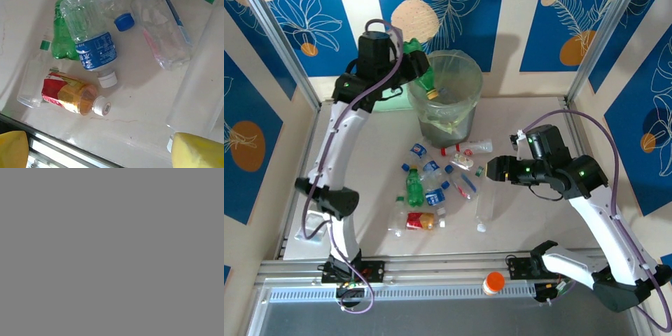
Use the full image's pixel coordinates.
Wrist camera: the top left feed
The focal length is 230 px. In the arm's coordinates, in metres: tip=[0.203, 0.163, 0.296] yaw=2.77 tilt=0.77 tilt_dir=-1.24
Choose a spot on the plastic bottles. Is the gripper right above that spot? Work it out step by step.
Plastic bottles: at (106, 9)
Going straight down, the gripper lands at: (195, 103)
Error right in the picture ≈ -0.135 m
Error up in the picture ≈ 0.147 m
Picture right, in the arm's axes = (cos(yaw), sin(yaw)) = (cos(2.77), sin(2.77)) = (-0.932, 0.363)
Picture up, in the arm's axes = (-sin(yaw), cos(yaw)) = (-0.363, -0.932)
Move = error right × picture right + error up × picture up = -0.135 × (-0.932, 0.363) + 0.147 × (-0.363, -0.932) = (0.072, -0.186) m
Goal = tip + move = (0.203, 0.163) + (0.072, -0.186) = (0.275, -0.023) m
Distance to move = √(0.072² + (-0.186)²) = 0.199 m
Lined up (within 0.02 m)? 0.199 ≥ 0.02, so no
